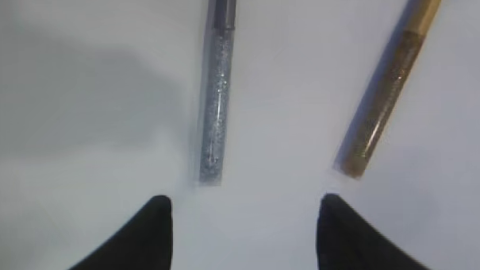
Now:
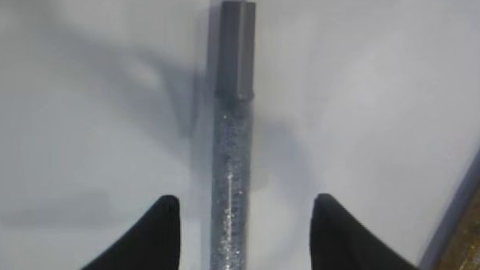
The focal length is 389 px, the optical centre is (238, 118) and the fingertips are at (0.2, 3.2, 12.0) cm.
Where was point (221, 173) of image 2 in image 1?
[214, 71]
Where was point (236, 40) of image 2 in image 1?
out of view
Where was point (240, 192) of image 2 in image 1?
[225, 82]
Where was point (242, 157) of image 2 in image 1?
[226, 62]
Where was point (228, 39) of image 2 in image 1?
out of view
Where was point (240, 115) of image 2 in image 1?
[226, 38]
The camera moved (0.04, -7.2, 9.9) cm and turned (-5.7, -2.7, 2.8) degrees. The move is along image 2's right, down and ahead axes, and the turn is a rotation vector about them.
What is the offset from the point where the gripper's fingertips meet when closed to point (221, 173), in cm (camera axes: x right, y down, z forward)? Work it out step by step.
Same point in image 1: (214, 71)
Lens distortion: small
Corrected for the turn = (214, 71) rotated by (5.7, 2.7, -2.8) degrees = (229, 32)
Parallax in y = 32 - 173 = -141 px
Pixels from centre = 32 - 118 = -86 px
Depth = (focal length × move down - pixels from centre × move ahead) / parallax = (389 × (-7.2) - (-86) × 9.9) / (-141) = (-2800.8 - (-851.4)) / (-141) = -1949.4 / (-141) = 13.8 cm
Right of the camera = (x - centre x) × depth / focal length = (221 - 238) × 13.8 / 389 = -0.6 cm
Down from the camera = (y - centre y) × depth / focal length = (173 - 118) × 13.8 / 389 = 2.0 cm
Offset = (right, down, depth) - fingertips = (-0.6, 2.0, 13.8) - (0.2, 3.2, 12.0) = (-0.8, -1.2, 1.8) cm
Between the fingers? no
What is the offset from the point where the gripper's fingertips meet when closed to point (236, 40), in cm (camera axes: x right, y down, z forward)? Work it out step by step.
Same point in image 1: out of view, so can't triangulate
Depth by eye ≈ 12.6 cm
Right of the camera = (x - centre x) × depth / focal length = (236 - 238) × 12.6 / 389 = -0.1 cm
Down from the camera = (y - centre y) × depth / focal length = (40 - 118) × 12.6 / 389 = -2.5 cm
Offset = (right, down, depth) - fingertips = (-0.1, -2.5, 12.6) - (0.2, 3.2, 12.0) = (-0.3, -5.7, 0.6) cm
Between the fingers? no
